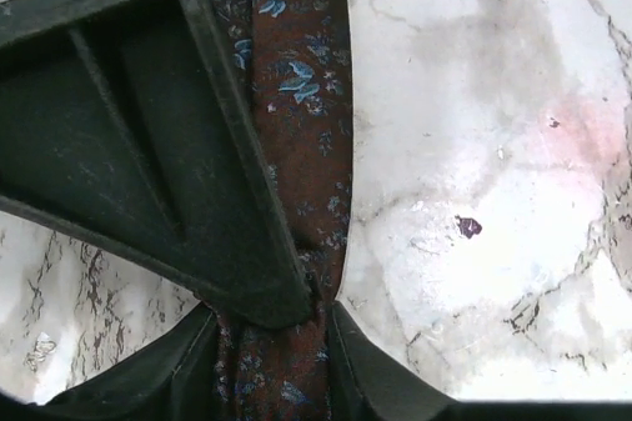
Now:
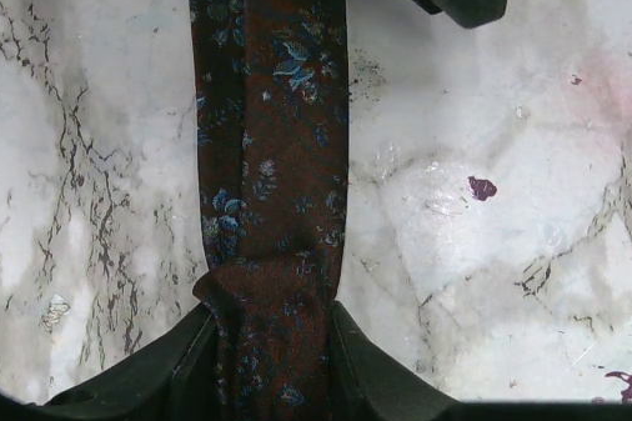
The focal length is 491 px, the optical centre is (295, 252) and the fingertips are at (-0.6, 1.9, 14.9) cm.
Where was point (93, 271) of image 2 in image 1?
[80, 309]
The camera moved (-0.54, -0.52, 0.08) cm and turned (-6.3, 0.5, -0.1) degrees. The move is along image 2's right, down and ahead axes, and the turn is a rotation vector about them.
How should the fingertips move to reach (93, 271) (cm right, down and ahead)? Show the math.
Match in image 1: (80, 309)
Lens distortion: small
With the camera's turn undone = (80, 309) rotated by (6.3, -0.5, 0.1) degrees = (76, 254)
Parallax in x = 76 - 93 = -17 px
Pixels from centre = 76 - 295 = -219 px
Depth = (focal length * move right - pixels from centre * move ahead) / parallax = (491 * (-0.54) - (-219) * 0.08) / (-17) = (-265.14 - (-17.52)) / (-17) = -247.62 / (-17) = 14.6 cm
Right of the camera = (x - centre x) * depth / focal length = (93 - 295) * 14.6 / 491 = -6.0 cm
Down from the camera = (y - centre y) * depth / focal length = (271 - 252) * 14.6 / 491 = 0.6 cm
Offset = (right, down, depth) - fingertips = (-6.0, 0.6, 14.6) - (-0.6, 1.9, 14.9) = (-5.4, -1.3, -0.3) cm
Between the fingers? no
